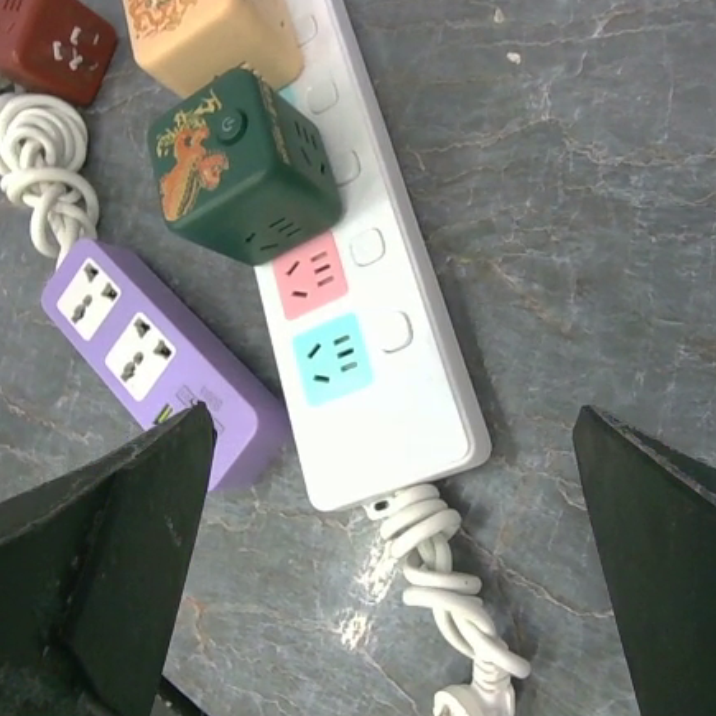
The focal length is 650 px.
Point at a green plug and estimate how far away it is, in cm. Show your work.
Position in the image: (242, 168)
Edges: (197, 92), (282, 252)
Size in pixels = √((282 − 197)² + (252 − 92)²) = 181 px
True size ≈ 7.4 cm
Distance from the camera = focal length × true size / size in pixels = 650 × 7.4 / 181 = 26.6 cm
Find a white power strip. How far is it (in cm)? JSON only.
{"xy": [384, 413], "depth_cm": 26.7}
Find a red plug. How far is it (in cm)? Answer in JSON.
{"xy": [33, 32], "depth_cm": 37.6}
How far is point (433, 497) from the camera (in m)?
0.266
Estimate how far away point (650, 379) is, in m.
0.257
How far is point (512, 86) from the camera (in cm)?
30.4
